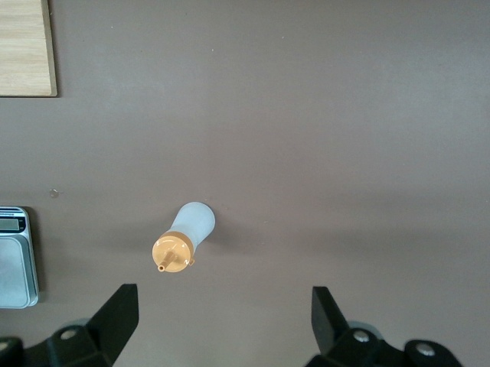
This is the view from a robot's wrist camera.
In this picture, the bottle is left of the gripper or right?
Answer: left
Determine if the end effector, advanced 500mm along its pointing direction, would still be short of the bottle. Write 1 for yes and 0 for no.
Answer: 0
